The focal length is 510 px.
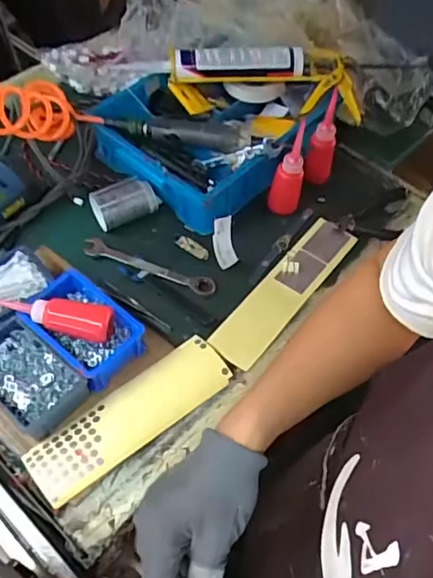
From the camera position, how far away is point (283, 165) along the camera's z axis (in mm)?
784

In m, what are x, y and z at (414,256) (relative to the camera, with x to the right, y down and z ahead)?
(0.121, -0.019, 0.306)

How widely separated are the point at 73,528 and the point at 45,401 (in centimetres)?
15.2

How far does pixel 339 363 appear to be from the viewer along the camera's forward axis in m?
0.40

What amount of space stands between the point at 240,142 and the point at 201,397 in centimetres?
40.3

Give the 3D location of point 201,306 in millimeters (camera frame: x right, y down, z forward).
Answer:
(-21, 28, 746)

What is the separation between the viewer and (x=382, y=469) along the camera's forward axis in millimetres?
247

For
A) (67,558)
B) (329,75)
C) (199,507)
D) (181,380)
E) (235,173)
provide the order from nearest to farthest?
(199,507), (67,558), (181,380), (235,173), (329,75)

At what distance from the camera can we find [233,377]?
67.5cm

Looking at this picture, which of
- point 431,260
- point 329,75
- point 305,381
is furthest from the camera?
point 329,75

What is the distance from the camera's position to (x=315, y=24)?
109.7 centimetres

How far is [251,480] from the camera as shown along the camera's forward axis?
0.35 m

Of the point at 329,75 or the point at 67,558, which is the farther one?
the point at 329,75

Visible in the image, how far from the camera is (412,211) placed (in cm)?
87.7

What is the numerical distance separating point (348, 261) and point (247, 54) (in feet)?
1.29

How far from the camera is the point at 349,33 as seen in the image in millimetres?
1028

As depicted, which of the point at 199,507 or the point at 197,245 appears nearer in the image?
the point at 199,507

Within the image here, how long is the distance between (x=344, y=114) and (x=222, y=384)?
604mm

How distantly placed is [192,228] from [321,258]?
0.693ft

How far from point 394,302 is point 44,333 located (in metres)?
0.47

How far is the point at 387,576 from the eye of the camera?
8.81 inches

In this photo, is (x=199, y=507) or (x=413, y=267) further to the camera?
(x=199, y=507)

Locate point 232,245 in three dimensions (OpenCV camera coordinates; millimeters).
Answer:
(27, -64, 798)
